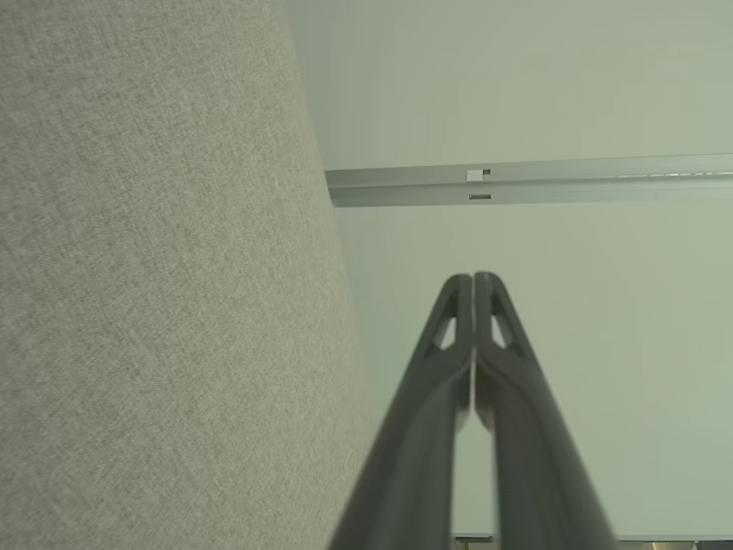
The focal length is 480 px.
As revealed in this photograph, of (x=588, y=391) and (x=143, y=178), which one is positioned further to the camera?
(x=588, y=391)

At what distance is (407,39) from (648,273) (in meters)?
0.522

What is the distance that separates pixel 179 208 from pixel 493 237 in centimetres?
61.0

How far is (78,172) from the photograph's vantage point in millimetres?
182

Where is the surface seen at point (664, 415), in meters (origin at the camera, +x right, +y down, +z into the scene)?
(0.595, 0.285, 0.860)

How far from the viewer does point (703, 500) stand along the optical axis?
943mm

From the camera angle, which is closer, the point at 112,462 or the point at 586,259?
the point at 112,462

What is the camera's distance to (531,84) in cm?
61.6

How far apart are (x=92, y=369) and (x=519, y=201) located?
64.4 cm

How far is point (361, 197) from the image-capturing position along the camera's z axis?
789 millimetres

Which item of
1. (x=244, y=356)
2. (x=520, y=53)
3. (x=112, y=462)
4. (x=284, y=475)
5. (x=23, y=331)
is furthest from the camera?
(x=520, y=53)

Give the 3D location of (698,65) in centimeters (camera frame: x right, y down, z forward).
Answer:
(42.8, -27.4, 53.3)

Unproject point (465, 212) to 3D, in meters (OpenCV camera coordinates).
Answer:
(0.164, -0.103, 0.756)

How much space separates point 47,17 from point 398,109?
559mm

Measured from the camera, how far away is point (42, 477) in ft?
0.555

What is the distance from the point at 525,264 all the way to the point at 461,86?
1.018ft

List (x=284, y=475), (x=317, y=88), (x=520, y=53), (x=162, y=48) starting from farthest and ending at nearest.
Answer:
1. (x=317, y=88)
2. (x=520, y=53)
3. (x=284, y=475)
4. (x=162, y=48)

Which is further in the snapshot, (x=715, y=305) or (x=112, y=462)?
(x=715, y=305)

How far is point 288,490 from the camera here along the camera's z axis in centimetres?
32.5

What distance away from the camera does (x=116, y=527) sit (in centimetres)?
19.6

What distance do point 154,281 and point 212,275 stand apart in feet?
0.129

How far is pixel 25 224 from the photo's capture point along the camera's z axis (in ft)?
0.540

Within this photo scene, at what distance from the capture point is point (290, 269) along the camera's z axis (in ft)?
1.120
